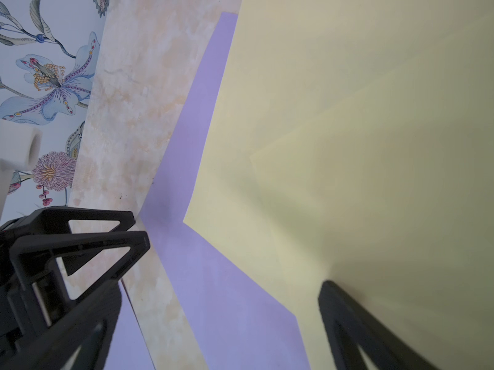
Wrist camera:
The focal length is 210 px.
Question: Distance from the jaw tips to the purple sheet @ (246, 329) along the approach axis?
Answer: About 1 centimetre.

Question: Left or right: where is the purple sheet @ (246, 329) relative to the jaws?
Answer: Right.

